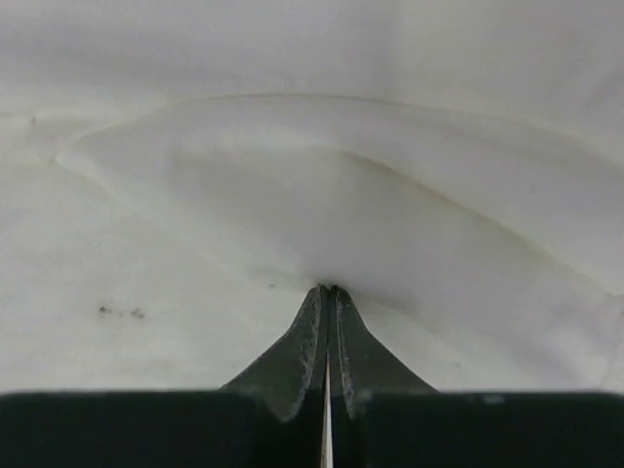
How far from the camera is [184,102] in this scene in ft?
0.516

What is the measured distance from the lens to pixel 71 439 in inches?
1.29

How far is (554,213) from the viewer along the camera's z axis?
172 millimetres

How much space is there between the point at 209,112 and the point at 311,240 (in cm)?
5.4

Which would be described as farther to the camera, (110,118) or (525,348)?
(525,348)

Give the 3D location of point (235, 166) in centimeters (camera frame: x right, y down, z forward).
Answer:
(-2.5, -2.2, 16.4)

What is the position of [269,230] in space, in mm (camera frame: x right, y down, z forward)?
(-14, -1, 172)

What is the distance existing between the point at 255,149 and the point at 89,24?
61 millimetres

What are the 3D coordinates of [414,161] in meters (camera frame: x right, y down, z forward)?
(0.034, -0.024, 0.165)

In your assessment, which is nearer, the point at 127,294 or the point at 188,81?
the point at 188,81

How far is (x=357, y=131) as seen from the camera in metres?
0.161

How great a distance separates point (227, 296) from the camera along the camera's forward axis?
185mm

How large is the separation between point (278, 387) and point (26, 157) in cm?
13.2

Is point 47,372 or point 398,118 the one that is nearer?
point 398,118

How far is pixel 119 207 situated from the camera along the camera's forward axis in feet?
0.562

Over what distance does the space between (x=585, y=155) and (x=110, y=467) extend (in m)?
0.175

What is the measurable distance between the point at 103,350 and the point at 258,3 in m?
0.138

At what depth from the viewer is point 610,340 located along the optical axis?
193 mm

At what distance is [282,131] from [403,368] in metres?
0.095

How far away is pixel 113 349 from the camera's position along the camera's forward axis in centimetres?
19.4

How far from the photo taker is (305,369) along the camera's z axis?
0.285 feet
